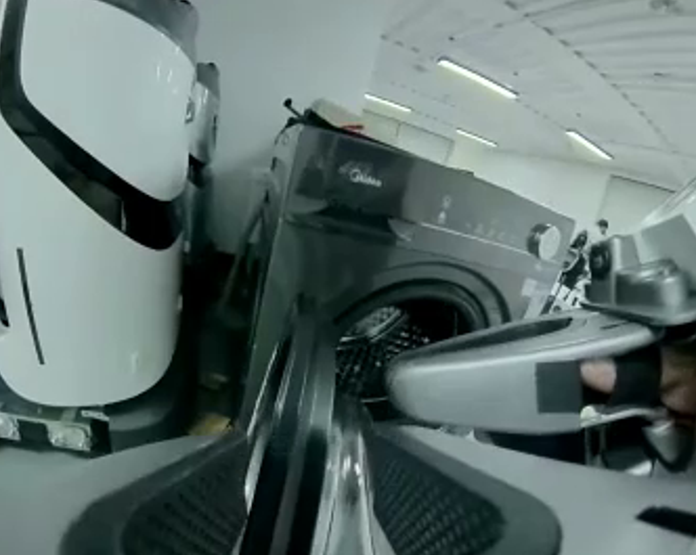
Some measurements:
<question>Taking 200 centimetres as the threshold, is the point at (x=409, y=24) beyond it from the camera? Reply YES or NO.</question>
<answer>YES.</answer>
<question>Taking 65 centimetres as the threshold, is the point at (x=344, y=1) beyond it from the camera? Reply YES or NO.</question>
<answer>YES.</answer>
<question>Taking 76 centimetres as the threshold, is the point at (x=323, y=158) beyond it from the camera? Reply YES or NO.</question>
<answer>NO.</answer>
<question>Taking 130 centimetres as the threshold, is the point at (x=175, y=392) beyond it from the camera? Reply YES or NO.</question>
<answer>NO.</answer>
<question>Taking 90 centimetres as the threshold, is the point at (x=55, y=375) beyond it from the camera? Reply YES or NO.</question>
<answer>NO.</answer>
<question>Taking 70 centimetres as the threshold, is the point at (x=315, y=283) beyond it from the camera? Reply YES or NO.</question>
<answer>NO.</answer>
